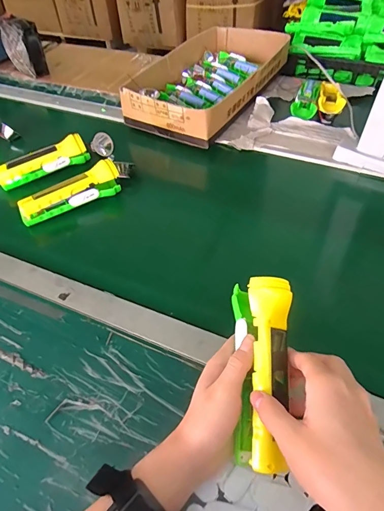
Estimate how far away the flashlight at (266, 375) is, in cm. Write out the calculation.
Edges: (263, 276), (263, 474)
Real span ≈ 18.2 cm
Span in the image = 474 − 276 = 198 px
Focal length ≈ 350 px
Depth = focal length × real span ÷ span in the image = 350 × 18.2 ÷ 198 = 32.2 cm
